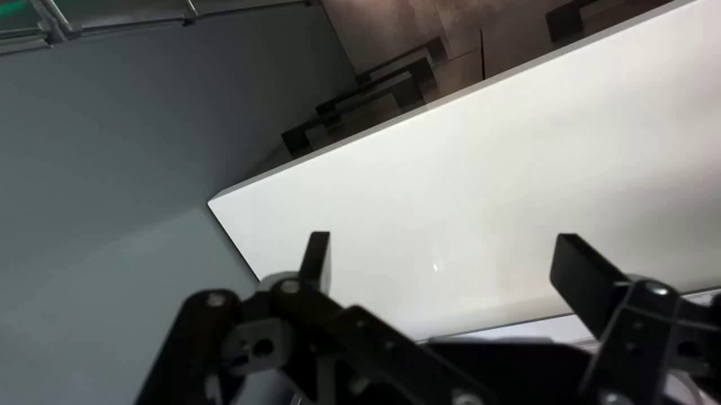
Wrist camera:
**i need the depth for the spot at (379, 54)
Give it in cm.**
127.3 cm

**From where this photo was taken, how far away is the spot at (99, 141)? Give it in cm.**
48.3 cm

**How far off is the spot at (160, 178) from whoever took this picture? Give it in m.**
0.538 m

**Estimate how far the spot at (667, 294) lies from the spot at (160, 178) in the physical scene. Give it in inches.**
21.8 in

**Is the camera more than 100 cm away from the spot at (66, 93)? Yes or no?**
No

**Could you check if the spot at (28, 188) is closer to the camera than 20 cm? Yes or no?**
No

